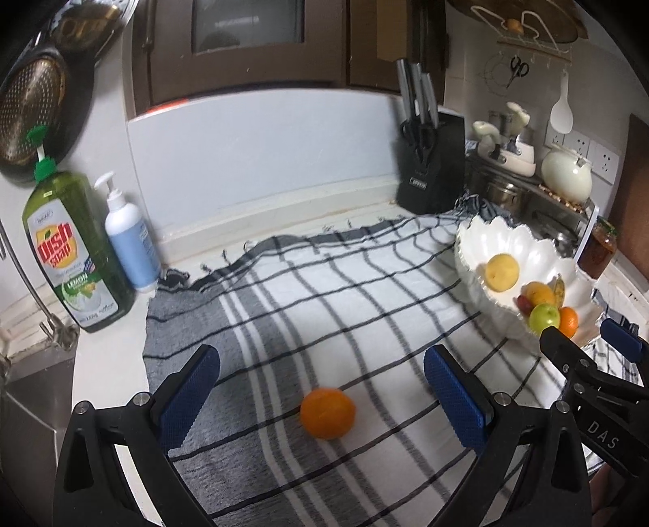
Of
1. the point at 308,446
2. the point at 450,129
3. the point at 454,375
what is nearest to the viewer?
the point at 454,375

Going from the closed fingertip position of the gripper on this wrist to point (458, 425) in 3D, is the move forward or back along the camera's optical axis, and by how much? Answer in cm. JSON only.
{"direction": "back", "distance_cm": 6.2}

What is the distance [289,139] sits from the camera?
0.375 m

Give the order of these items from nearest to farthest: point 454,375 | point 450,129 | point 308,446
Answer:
point 454,375 → point 308,446 → point 450,129

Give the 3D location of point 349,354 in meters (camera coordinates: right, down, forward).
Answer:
(0.029, 0.083, 0.252)

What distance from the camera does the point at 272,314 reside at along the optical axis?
0.966ft

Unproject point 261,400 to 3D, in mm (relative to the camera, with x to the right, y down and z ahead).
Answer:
(-57, 118, 210)

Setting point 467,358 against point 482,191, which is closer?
point 467,358

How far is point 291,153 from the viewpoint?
395mm

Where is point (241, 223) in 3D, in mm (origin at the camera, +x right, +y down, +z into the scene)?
(-138, -90, 407)

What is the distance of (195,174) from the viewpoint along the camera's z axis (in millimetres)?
332

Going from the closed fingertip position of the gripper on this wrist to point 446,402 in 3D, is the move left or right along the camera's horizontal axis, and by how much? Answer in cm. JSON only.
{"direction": "right", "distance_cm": 4.9}

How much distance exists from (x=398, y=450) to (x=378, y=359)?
0.100 m

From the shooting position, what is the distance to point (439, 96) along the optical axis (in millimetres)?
535

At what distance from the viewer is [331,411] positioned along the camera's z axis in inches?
6.76

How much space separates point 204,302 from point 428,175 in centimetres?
46.6

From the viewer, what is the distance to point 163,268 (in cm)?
35.5

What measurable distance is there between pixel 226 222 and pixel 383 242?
0.267 m

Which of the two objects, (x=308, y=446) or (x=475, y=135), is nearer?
(x=308, y=446)

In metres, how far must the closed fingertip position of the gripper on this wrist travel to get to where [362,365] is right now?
0.132

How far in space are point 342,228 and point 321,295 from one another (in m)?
0.173

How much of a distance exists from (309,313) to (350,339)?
0.060 metres

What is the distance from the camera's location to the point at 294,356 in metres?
0.250

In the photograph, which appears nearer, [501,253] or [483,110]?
[501,253]

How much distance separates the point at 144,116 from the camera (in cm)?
23.2

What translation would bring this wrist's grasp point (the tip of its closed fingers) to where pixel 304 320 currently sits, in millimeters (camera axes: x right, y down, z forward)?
(-19, 17, 158)

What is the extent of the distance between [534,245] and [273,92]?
0.529 meters
